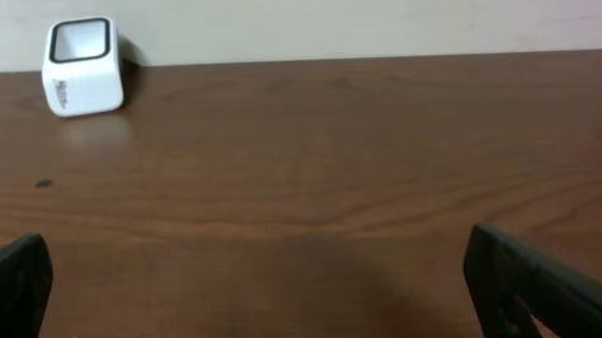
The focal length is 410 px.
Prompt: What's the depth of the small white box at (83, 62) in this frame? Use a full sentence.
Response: The small white box at (83, 62) appears at a camera distance of 47.2 cm.

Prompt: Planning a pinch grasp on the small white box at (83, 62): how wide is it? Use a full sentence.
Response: The width across the small white box at (83, 62) works out to 8.6 cm.

